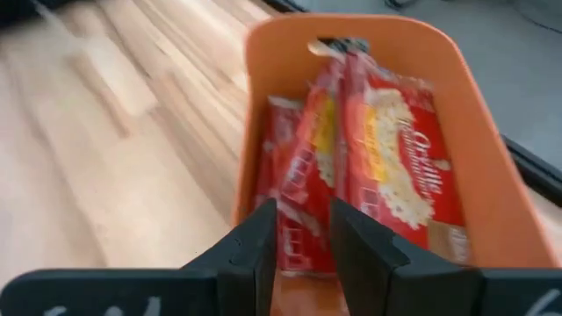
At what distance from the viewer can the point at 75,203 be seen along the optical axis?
289mm

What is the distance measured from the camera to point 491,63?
157.7 cm

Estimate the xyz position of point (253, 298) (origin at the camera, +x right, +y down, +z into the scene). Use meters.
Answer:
(-0.005, 0.029, 0.058)

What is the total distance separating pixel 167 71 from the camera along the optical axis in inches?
15.78

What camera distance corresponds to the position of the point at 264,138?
0.938 ft

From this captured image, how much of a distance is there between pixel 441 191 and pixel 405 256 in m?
0.18

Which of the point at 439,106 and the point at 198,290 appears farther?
the point at 439,106

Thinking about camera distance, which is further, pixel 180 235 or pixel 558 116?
pixel 558 116

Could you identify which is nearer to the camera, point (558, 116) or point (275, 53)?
point (275, 53)

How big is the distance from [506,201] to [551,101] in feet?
5.92

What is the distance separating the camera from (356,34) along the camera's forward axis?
28.1 centimetres

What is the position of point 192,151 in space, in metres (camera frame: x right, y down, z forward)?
(-0.098, -0.009, 0.326)

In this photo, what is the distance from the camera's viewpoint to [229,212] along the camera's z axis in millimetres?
284

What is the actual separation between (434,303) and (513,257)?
0.17 meters

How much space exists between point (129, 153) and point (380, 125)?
0.888 feet

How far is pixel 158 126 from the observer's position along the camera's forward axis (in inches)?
13.62

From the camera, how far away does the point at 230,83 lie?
388mm

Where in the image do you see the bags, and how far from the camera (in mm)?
[386,158], 206 mm
